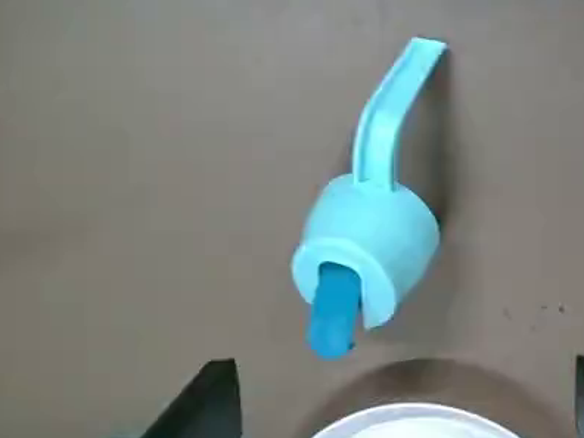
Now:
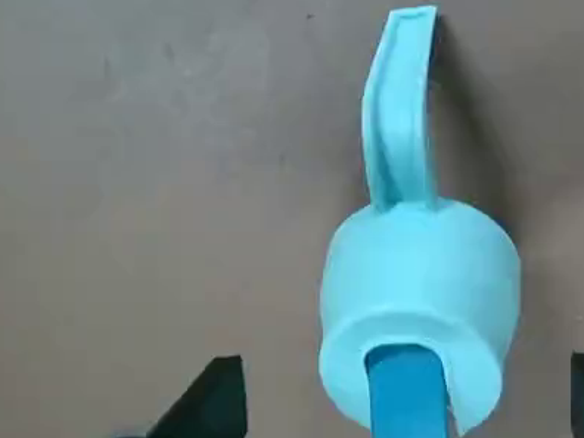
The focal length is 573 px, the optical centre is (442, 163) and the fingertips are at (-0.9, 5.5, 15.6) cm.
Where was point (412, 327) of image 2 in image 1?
[349, 257]
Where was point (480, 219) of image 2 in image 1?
[418, 204]
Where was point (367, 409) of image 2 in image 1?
[313, 294]
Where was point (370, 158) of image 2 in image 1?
[358, 145]
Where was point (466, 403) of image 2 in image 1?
[372, 311]
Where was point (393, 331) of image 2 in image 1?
[338, 255]
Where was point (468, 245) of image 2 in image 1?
[403, 219]
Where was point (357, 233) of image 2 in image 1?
[335, 191]
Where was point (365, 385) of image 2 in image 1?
[315, 280]
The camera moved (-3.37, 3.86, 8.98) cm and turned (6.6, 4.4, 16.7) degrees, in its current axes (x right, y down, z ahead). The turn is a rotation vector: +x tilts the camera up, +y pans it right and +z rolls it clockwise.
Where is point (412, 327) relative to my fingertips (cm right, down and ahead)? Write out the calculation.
Match in image 1: (349, 257)
Lens distortion: small
Without the rotation = (349, 257) rotated by (-6.6, -4.4, -16.7) degrees = (343, 358)
Disparity in x = 343 − 412 = -69 px
Pixels from centre = 343 − 442 = -99 px
Depth = (focal length × move right − pixels from centre × move ahead) / disparity = (573 × (-3.37) − (-99) × 8.98) / (-69) = (-1931.01 − (-889.02)) / (-69) = -1041.99 / (-69) = 15.1 cm
Right of the camera = (x − centre x) × depth / focal length = (412 − 442) × 15.1 / 573 = -0.8 cm
Down from the camera = (y − centre y) × depth / focal length = (327 − 163) × 15.1 / 573 = 4.3 cm
Offset = (right, down, depth) − fingertips = (-0.8, 4.3, 15.1) − (-0.9, 5.5, 15.6) = (0.1, -1.2, -0.5) cm
Between the fingers? maybe
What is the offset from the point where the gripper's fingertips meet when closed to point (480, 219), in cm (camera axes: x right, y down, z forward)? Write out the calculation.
Match in image 1: (418, 204)
Lens distortion: small
Without the rotation = (418, 204) rotated by (-6.6, -4.4, -16.7) degrees = (396, 282)
Disparity in x = 396 − 480 = -84 px
Pixels from centre = 396 − 442 = -46 px
Depth = (focal length × move right − pixels from centre × move ahead) / disparity = (573 × (-3.37) − (-46) × 8.98) / (-84) = (-1931.01 − (-413.08)) / (-84) = -1517.93 / (-84) = 18.1 cm
Right of the camera = (x − centre x) × depth / focal length = (480 − 442) × 18.1 / 573 = 1.2 cm
Down from the camera = (y − centre y) × depth / focal length = (219 − 163) × 18.1 / 573 = 1.8 cm
Offset = (right, down, depth) − fingertips = (1.2, 1.8, 18.1) − (-0.9, 5.5, 15.6) = (2.1, -3.7, 2.5) cm
Between the fingers? no
